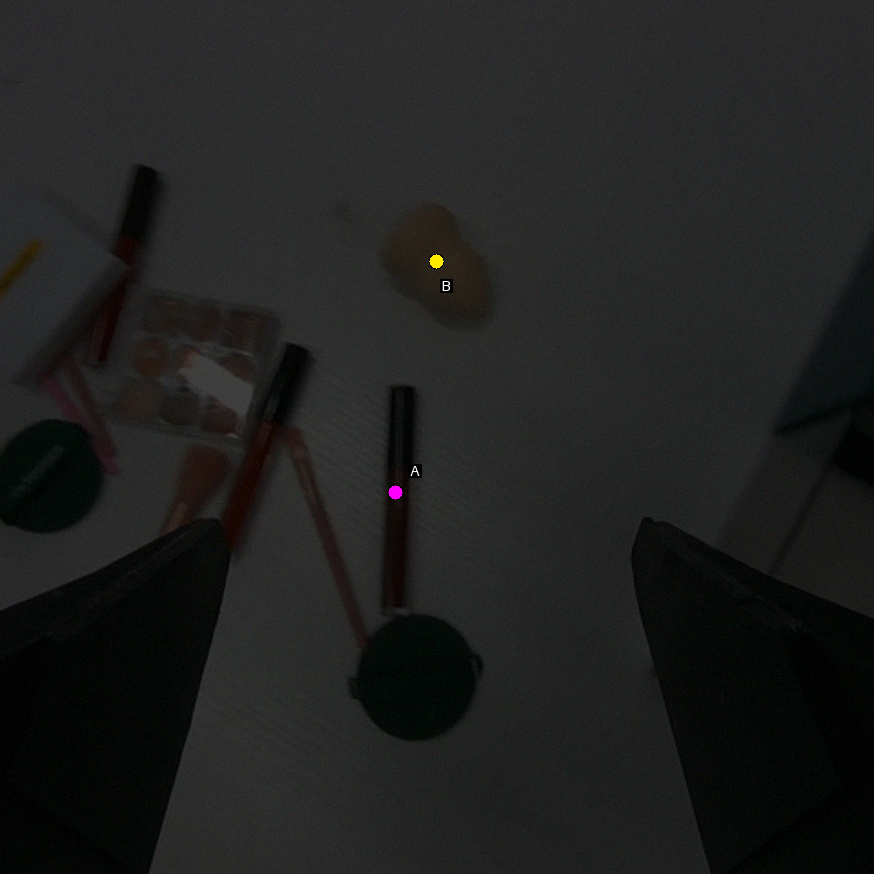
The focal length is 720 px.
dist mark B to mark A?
about 104mm
